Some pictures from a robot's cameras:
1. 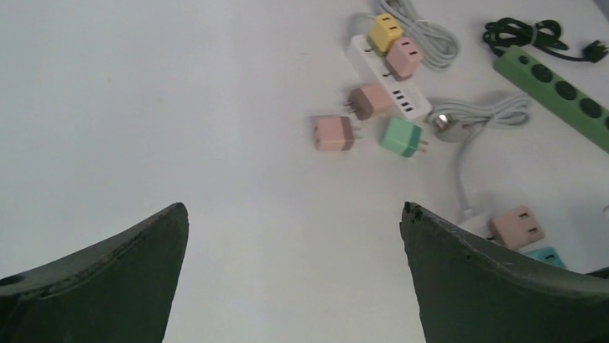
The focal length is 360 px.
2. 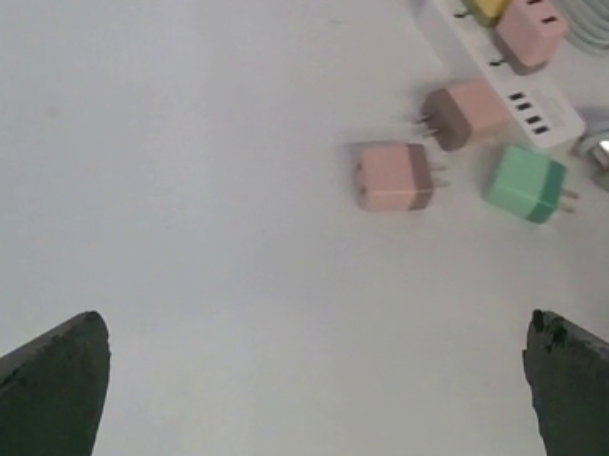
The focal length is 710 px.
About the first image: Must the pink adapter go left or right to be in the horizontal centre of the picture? Left.
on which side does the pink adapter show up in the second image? Right.
